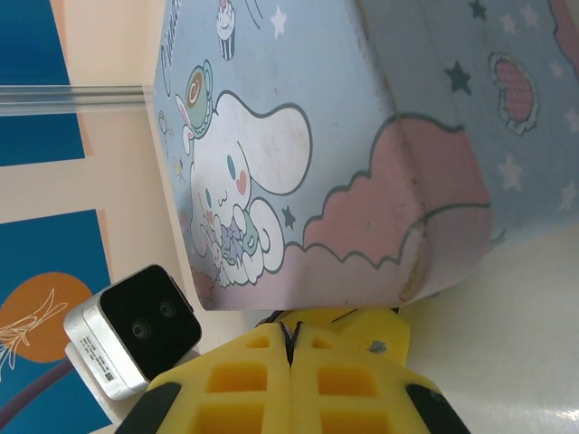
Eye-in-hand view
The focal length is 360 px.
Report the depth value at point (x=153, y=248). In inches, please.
Roughly 29.3 inches

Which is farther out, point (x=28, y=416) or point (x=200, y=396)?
Point (x=28, y=416)

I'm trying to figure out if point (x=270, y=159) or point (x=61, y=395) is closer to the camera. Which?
Point (x=270, y=159)

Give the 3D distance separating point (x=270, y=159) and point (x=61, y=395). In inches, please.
Roughly 29.8 inches

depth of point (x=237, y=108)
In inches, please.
Roughly 4.2 inches

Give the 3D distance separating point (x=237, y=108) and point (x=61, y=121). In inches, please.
Roughly 30.1 inches

